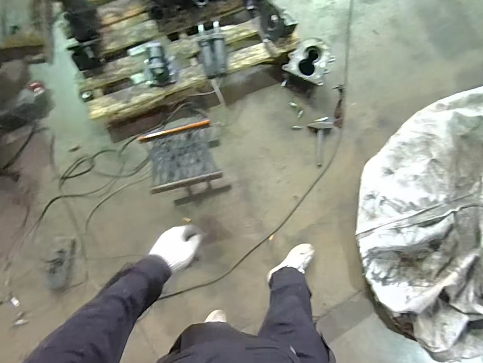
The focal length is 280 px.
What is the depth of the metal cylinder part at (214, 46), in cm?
133.6
